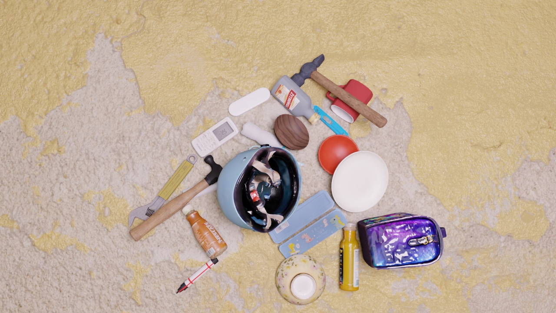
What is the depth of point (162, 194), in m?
1.139
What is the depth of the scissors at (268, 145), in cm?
117.7
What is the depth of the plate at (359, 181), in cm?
114.4
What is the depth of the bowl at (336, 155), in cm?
117.3
